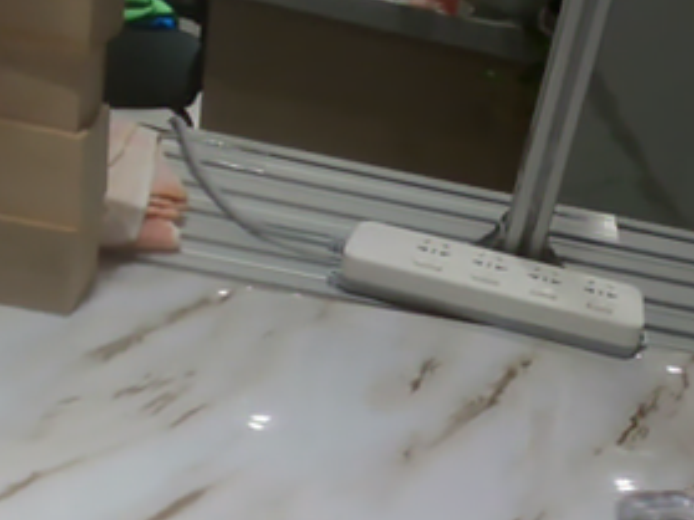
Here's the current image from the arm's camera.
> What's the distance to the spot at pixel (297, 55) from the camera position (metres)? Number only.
2.189
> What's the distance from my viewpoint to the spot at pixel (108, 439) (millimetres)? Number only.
622
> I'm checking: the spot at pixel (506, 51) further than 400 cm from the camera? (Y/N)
N
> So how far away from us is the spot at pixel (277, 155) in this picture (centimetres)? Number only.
100.6
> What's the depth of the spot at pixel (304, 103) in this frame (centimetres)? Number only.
225.4
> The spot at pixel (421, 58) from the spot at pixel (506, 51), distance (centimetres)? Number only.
16.9
